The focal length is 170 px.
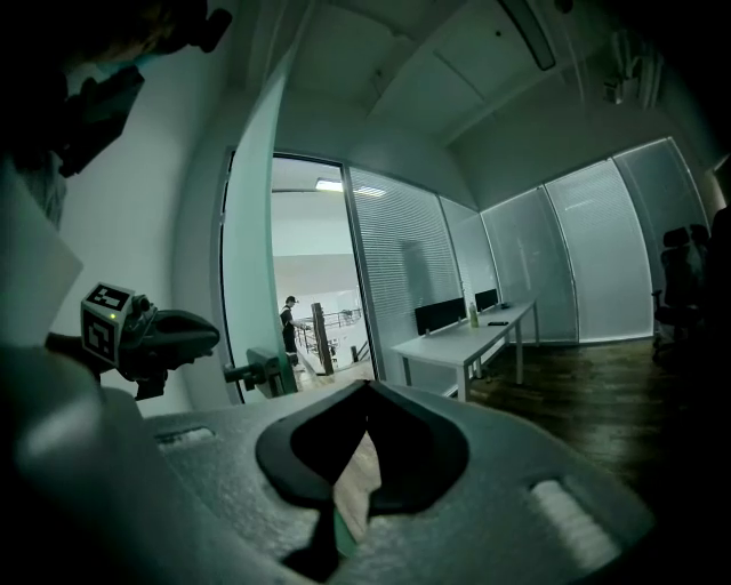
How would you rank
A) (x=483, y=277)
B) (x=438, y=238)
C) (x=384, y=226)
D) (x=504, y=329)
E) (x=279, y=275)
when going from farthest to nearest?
(x=279, y=275)
(x=483, y=277)
(x=438, y=238)
(x=384, y=226)
(x=504, y=329)

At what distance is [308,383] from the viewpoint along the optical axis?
2523 mm

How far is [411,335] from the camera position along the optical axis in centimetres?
137.9

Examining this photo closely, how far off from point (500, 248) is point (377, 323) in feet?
8.164

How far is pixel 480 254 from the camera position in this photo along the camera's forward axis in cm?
220.8

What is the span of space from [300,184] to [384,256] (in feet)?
8.324

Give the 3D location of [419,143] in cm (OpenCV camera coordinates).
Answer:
(74.4, -211.2, 193.9)

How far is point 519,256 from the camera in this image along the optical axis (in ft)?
6.745

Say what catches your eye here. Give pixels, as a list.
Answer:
- handle [252, 370]
- person [289, 326]

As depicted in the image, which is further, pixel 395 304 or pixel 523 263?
pixel 523 263

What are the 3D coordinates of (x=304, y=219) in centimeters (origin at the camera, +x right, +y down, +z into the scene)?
(-115.9, -132.0, 291.7)

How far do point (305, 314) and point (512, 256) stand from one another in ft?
11.556

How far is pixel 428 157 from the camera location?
1969 mm

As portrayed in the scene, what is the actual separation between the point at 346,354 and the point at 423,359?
8.050ft

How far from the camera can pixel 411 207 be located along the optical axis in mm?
1629

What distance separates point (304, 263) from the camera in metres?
2.961

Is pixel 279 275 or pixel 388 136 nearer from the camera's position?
pixel 388 136

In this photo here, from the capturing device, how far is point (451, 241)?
186.8 centimetres
